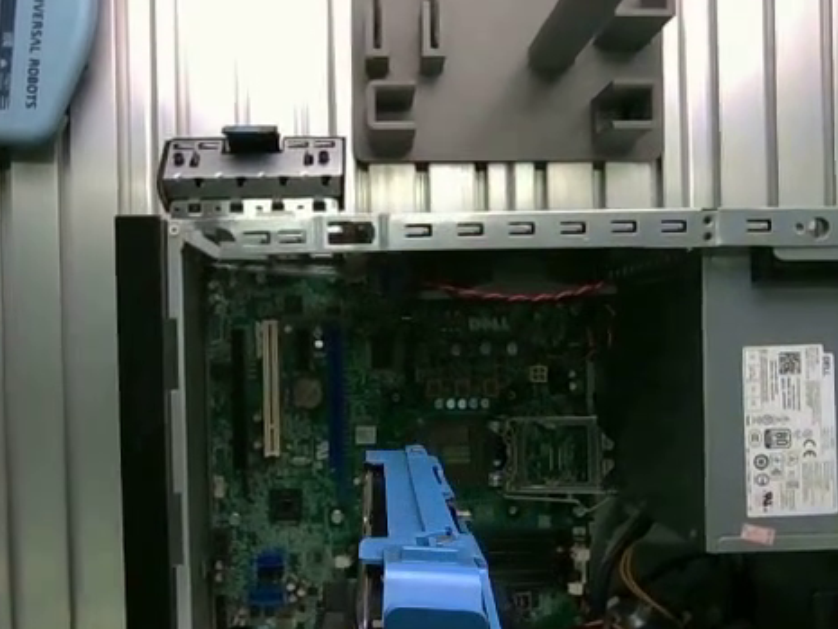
### Sanity check: how long is the white sticker at (792, 404) really? [cm] Just the number.
8

### For my lab report, what is the width of the white sticker at (792, 404)? [cm] Just the number.
4

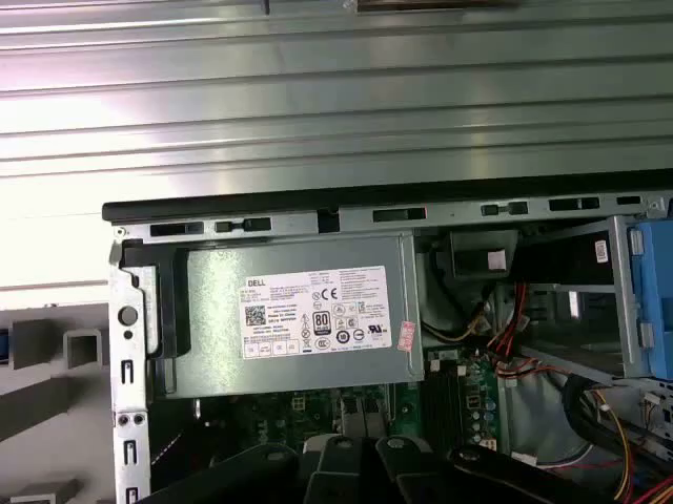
### Sanity check: how long is the grey power-supply box really? [cm] Just the number.
12

### For my lab report, what is the width of the grey power-supply box? [cm] Just the number.
8

